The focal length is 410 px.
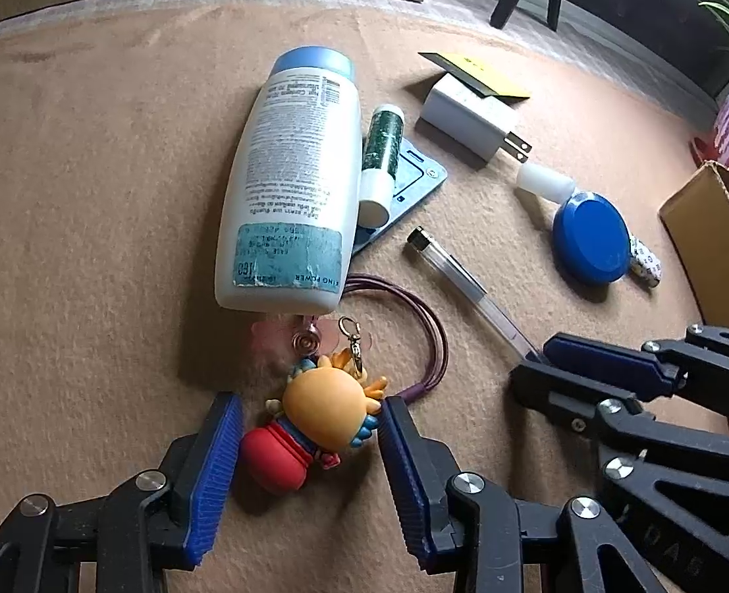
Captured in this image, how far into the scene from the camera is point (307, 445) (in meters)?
0.11

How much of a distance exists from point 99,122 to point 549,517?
23.3 centimetres

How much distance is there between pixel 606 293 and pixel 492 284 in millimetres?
81

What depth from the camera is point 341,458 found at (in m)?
0.13

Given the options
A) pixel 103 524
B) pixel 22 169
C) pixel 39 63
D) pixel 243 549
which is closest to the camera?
pixel 103 524

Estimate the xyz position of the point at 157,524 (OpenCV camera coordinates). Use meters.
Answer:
(-0.040, 0.046, 0.064)

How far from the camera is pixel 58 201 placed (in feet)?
0.44

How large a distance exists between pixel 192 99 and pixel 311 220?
4.65 inches

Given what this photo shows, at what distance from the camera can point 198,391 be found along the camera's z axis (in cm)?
12.3

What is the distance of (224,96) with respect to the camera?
0.18m

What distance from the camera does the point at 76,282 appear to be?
12.4 centimetres

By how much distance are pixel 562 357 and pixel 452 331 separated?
4.9 cm

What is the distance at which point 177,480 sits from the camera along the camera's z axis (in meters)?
0.07

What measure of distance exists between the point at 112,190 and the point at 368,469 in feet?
0.49

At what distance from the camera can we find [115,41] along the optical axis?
0.18m

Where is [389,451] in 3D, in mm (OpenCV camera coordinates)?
(8, 42, 106)

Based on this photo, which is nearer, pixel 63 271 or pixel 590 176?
pixel 63 271

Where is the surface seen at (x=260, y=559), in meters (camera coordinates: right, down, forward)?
(-0.030, 0.083, 0.106)

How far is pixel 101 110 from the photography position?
0.523 ft

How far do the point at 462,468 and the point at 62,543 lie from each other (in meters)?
0.13

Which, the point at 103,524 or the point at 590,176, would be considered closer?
the point at 103,524

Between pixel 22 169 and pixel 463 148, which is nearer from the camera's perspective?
pixel 22 169

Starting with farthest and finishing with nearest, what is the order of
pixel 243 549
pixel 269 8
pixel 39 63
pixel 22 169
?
pixel 269 8 > pixel 39 63 > pixel 22 169 > pixel 243 549
